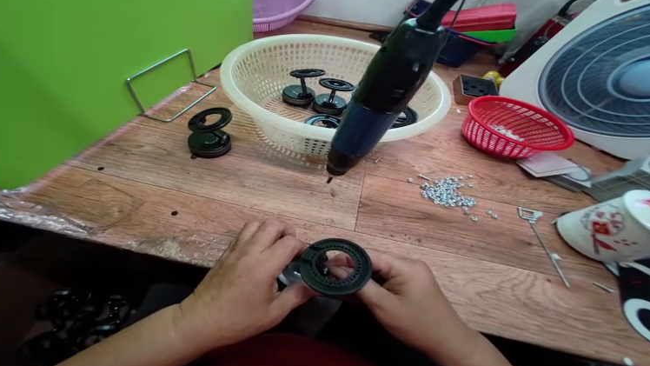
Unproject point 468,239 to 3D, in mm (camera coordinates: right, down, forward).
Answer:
(182, 94, 388)

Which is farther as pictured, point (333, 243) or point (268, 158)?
point (268, 158)

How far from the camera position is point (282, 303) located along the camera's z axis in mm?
247

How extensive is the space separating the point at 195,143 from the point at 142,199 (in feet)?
0.39

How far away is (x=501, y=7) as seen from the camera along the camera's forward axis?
0.62 m

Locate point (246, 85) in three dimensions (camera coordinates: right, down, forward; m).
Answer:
(-0.125, -0.206, 0.401)

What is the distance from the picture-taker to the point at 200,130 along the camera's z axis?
0.33 meters

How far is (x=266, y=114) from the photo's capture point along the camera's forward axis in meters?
0.30

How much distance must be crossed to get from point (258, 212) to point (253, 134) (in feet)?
0.57

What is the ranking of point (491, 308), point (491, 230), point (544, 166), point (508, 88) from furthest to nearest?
1. point (508, 88)
2. point (544, 166)
3. point (491, 230)
4. point (491, 308)

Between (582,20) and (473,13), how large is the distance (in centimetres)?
26.1

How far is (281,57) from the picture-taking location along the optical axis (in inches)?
17.72

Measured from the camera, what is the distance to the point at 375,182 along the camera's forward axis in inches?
16.36

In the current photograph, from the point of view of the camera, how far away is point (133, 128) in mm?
383

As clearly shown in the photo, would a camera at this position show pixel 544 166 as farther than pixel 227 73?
Yes

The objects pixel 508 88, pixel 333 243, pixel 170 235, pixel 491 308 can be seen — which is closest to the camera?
pixel 333 243

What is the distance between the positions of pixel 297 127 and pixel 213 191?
161 millimetres

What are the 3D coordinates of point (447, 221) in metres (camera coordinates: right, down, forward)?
(0.163, 0.065, 0.398)

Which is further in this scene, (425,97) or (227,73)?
(425,97)

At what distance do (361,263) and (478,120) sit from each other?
1.250 feet

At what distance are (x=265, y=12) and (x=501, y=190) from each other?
30.68 inches

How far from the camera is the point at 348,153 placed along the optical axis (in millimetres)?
242

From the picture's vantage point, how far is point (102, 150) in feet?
1.15
